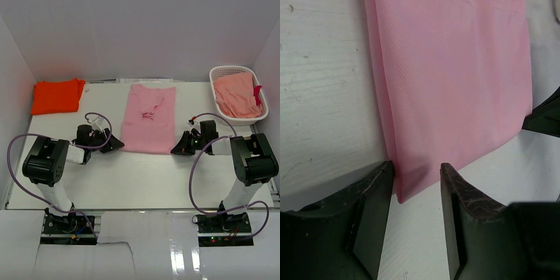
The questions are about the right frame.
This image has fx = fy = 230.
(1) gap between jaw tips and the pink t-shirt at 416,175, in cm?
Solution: 0.9 centimeters
